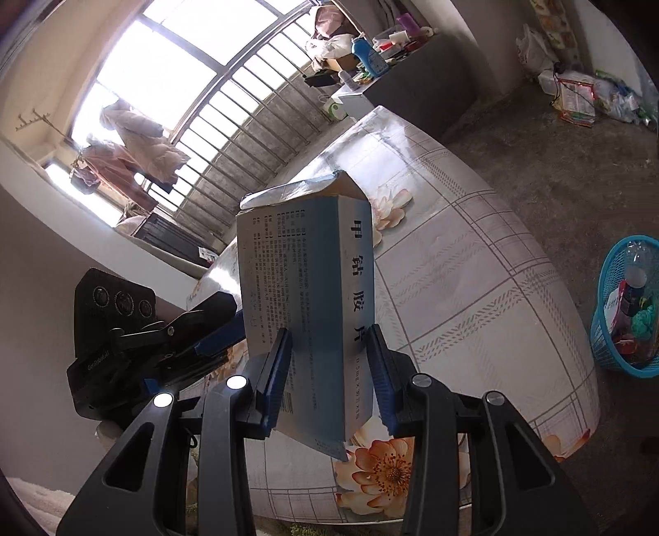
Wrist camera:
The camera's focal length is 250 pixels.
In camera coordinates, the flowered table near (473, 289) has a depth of 6.8 inches.
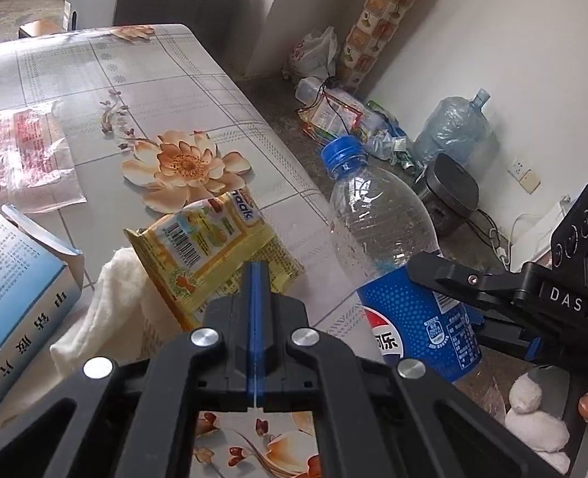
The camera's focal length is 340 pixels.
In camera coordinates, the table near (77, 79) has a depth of 10.5 inches.
